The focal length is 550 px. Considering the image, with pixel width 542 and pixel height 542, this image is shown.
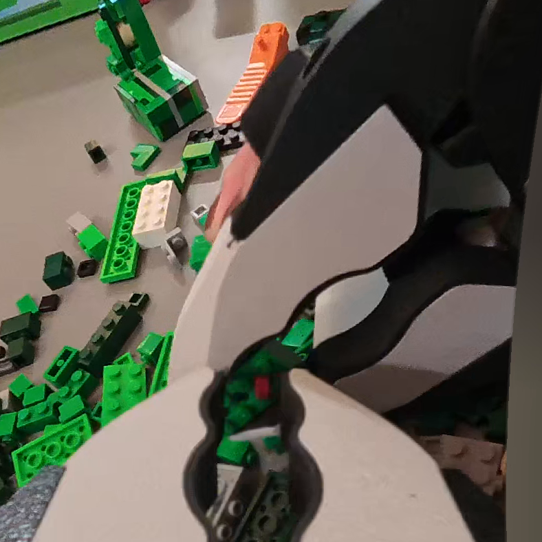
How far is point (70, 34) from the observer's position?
0.470 meters

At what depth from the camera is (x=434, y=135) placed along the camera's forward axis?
0.420 feet

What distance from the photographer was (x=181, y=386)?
11.4 centimetres

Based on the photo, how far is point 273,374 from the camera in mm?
148

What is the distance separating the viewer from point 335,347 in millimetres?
153

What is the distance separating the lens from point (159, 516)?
7.7 cm

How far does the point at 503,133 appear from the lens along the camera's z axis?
4.71 inches

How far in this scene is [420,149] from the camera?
4.82 inches
